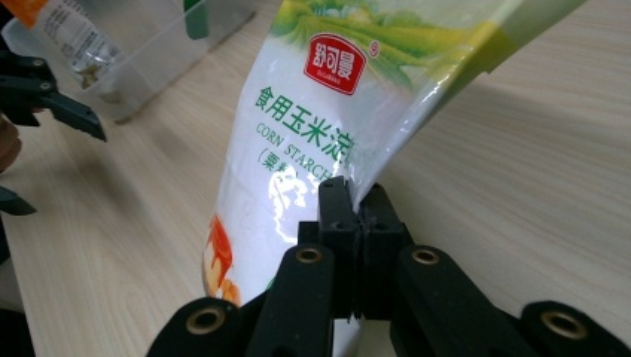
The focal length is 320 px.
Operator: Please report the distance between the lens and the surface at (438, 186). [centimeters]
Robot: 20.2 centimeters
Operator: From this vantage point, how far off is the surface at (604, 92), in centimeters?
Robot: 20.2 centimeters
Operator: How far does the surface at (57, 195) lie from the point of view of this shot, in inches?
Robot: 12.5 inches
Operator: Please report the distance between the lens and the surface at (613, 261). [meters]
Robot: 0.155 meters
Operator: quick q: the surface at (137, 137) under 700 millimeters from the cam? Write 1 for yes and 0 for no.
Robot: 1
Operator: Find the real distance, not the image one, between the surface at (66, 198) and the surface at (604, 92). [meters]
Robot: 0.443 meters
